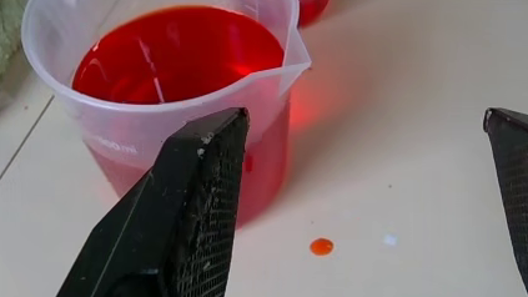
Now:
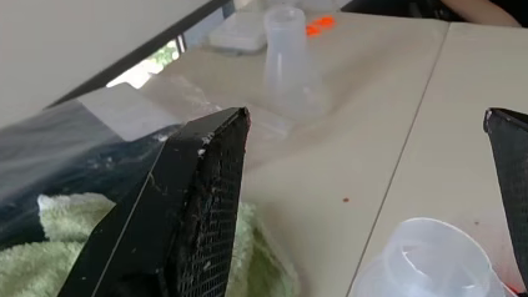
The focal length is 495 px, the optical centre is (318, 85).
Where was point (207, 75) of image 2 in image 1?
out of view
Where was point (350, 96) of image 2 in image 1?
out of view
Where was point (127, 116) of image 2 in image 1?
out of view
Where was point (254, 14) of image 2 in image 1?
out of view
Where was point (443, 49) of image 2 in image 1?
out of view
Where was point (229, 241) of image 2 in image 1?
on the gripper
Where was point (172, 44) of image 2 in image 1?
out of view
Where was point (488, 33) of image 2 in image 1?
out of view
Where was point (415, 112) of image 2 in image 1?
out of view
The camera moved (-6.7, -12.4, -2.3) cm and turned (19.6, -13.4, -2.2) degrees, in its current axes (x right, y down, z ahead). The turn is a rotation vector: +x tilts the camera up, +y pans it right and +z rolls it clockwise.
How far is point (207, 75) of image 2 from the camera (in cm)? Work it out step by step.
Match in image 1: out of view, so can't triangulate
Estimated depth ≈ 72.2 cm
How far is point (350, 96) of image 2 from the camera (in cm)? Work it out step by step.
Match in image 1: out of view, so can't triangulate
Estimated depth ≈ 64.7 cm
